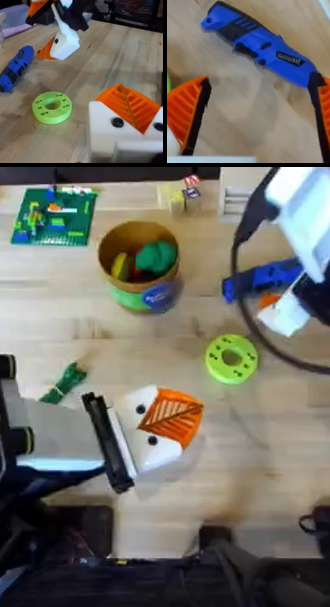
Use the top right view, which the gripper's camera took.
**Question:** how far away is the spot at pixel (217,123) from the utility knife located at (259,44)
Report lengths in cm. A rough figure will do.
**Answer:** 13 centimeters.

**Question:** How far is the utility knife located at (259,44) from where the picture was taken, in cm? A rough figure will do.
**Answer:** 30 centimeters.

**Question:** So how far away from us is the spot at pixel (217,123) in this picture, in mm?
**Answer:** 314 millimeters.

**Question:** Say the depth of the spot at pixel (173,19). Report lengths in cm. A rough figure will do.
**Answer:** 29 centimeters.

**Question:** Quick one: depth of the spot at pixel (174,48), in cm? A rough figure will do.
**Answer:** 29 centimeters.

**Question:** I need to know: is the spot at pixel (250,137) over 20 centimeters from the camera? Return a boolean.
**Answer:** True

